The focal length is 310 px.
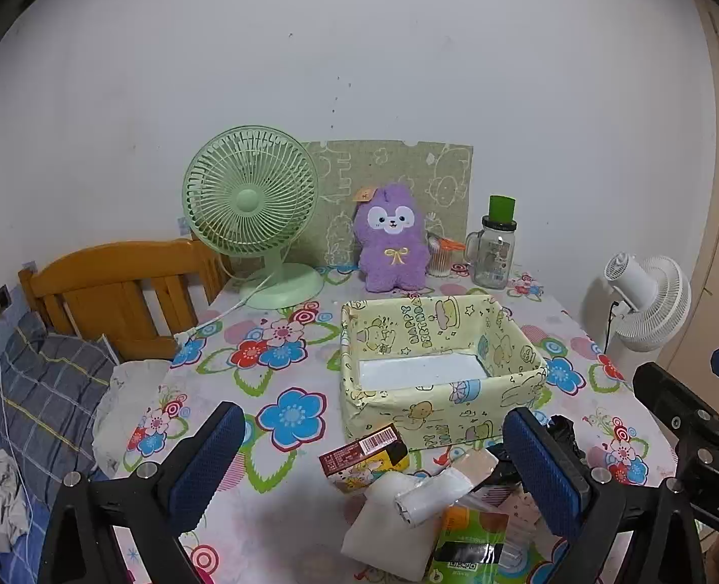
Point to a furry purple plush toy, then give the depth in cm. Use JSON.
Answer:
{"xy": [391, 238], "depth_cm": 57.6}

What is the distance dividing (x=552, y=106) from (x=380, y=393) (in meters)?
0.752

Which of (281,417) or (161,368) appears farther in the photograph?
(161,368)

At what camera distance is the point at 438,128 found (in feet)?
1.908

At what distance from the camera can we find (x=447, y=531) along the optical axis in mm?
179

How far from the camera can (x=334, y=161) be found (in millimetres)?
615

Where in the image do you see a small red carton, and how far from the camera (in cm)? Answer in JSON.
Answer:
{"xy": [361, 450], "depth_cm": 23.5}

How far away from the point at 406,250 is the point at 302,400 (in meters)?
0.343

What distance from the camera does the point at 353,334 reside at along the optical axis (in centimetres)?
37.2

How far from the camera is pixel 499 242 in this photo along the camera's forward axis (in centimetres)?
55.8

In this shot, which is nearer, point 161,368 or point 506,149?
point 161,368

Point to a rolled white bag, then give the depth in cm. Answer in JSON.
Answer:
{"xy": [434, 495], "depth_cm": 20.2}

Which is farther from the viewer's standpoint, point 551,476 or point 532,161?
point 532,161

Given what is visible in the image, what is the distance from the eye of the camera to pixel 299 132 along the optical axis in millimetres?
582

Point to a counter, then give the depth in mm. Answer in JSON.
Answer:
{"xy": [278, 528], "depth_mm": 213}

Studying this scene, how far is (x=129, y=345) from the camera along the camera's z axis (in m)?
0.770

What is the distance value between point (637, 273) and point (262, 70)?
3.245ft

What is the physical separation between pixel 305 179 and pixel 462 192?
1.232 feet

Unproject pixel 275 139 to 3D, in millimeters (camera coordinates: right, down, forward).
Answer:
(-123, -223, 402)

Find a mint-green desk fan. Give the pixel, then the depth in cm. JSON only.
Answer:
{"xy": [250, 200], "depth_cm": 41.7}

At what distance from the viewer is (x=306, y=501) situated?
0.241 m

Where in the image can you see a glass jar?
[495, 255]

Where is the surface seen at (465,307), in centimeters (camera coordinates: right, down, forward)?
(13.5, 1.9, 38.0)
